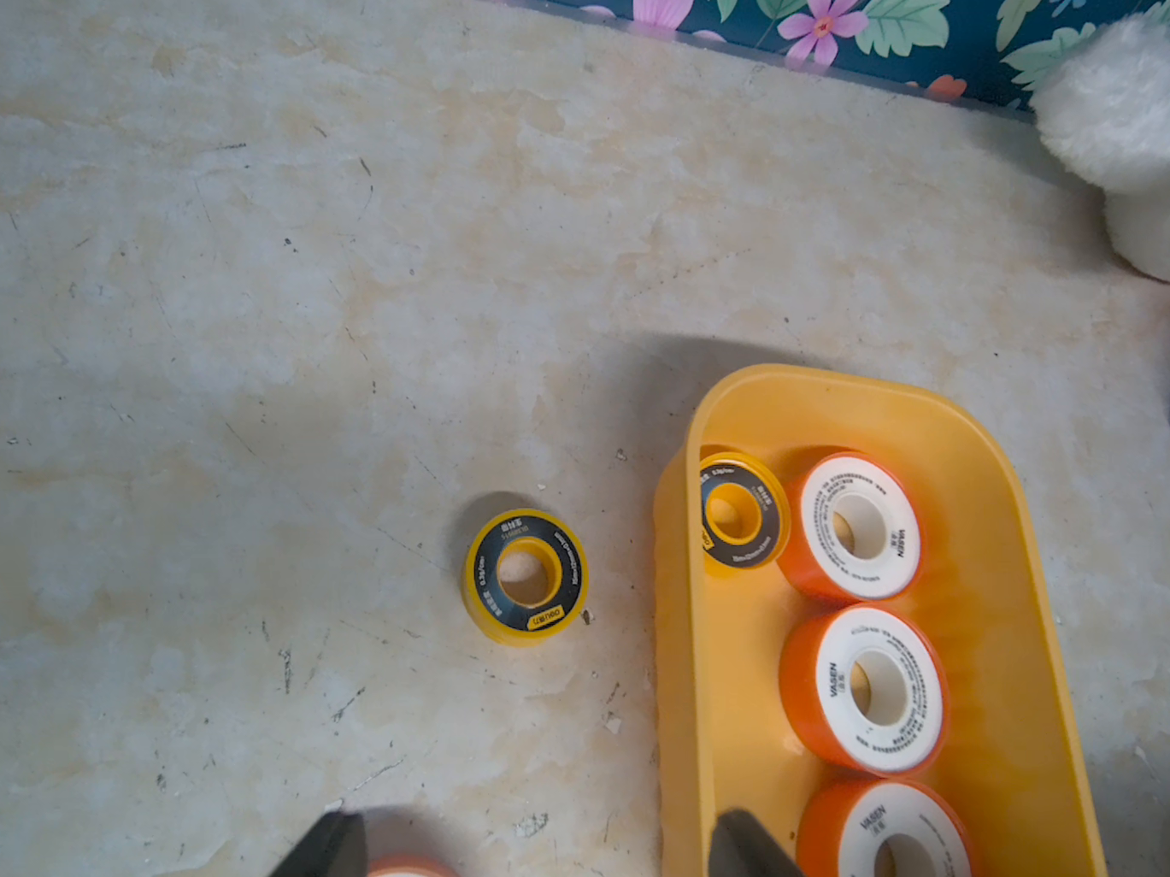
**In this image, is the orange-rimmed sealing tape spool at (861, 676) narrower than 0.03 meters?
(A) No (B) Yes**
(A) No

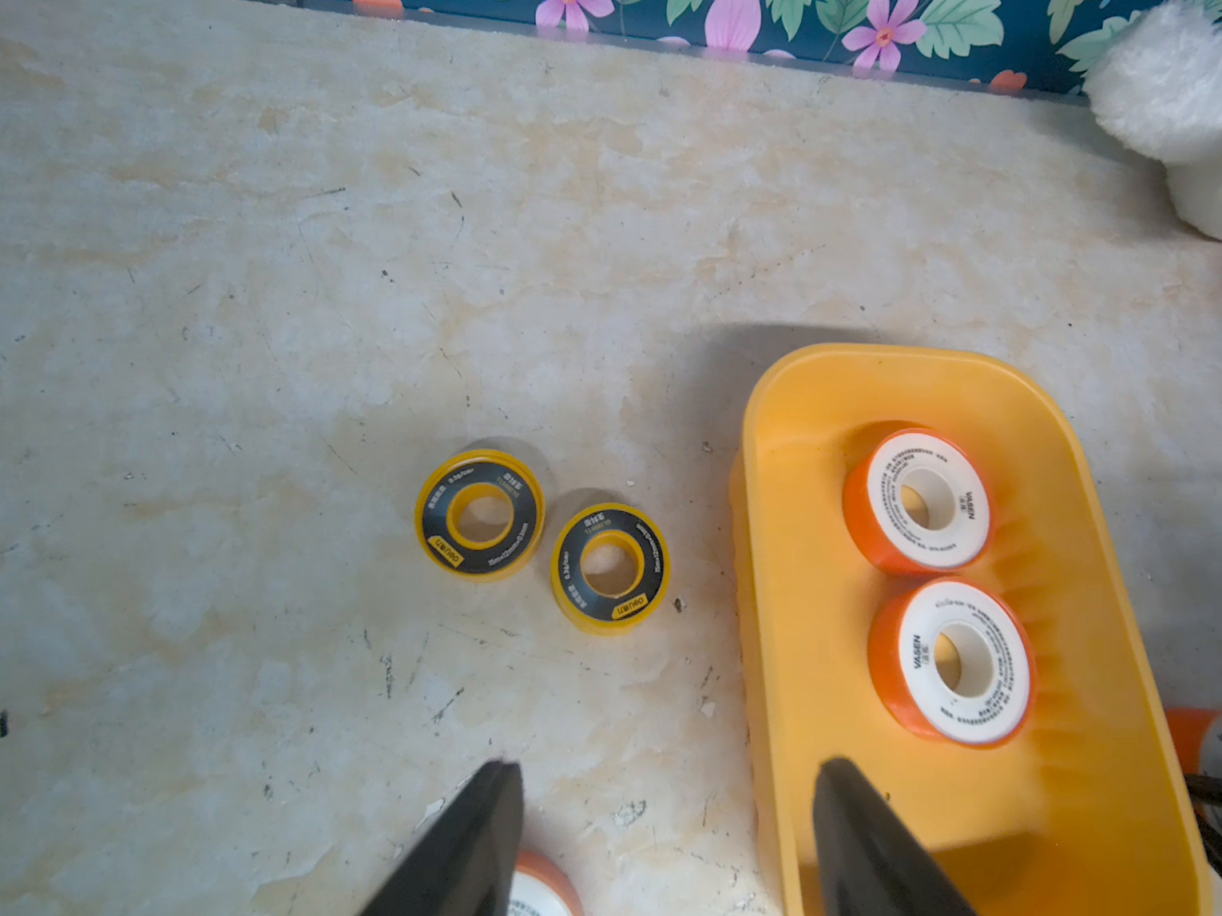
**In this image, is the sealing tape spool at (970, 707) narrower than 0.039 meters?
(A) Yes (B) No**
(B) No

